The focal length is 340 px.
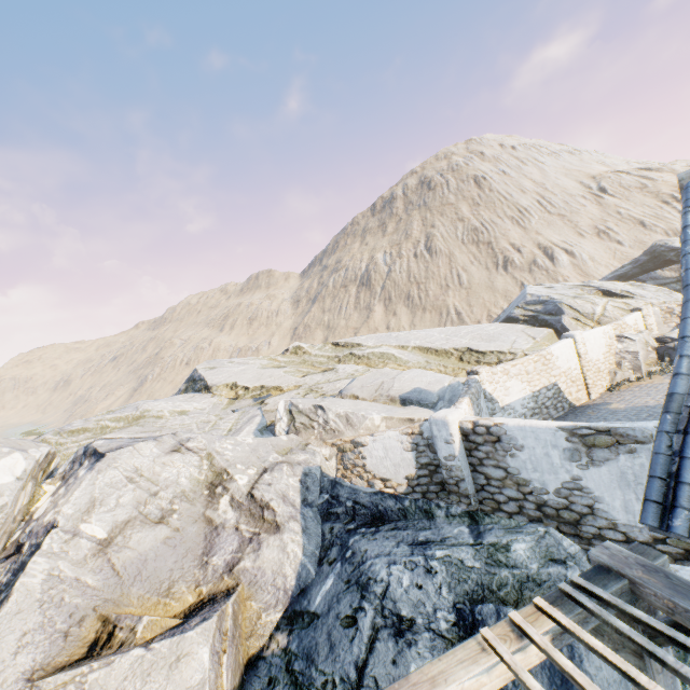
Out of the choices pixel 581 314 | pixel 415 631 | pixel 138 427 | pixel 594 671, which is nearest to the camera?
pixel 594 671

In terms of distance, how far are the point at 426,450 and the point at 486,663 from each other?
6369 mm

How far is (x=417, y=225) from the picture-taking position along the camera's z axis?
239 feet

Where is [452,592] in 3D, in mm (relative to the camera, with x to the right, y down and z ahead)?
(1694, 3908, 5449)

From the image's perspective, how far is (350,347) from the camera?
2058 cm

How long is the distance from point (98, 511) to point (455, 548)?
6.49 m

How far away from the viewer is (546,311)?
22.0 metres

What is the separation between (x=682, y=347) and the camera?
3.28 meters

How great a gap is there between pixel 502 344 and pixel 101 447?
18.6m

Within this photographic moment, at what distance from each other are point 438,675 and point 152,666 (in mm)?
4338

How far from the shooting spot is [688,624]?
254cm

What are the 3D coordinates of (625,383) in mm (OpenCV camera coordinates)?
(13483, 1837, 16562)

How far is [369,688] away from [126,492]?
544 cm

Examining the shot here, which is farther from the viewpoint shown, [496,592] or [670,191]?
[670,191]

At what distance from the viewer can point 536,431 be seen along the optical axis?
6980mm

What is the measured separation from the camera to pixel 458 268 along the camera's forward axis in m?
57.2

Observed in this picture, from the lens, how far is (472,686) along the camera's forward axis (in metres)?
2.49

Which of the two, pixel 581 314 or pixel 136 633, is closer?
pixel 136 633

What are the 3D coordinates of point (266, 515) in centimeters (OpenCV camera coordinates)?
(-159, 348, 704)

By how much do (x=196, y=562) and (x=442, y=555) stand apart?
452 cm

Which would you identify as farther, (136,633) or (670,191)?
(670,191)

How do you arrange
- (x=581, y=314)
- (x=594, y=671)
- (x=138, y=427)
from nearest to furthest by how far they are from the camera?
1. (x=594, y=671)
2. (x=138, y=427)
3. (x=581, y=314)

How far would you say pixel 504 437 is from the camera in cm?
751
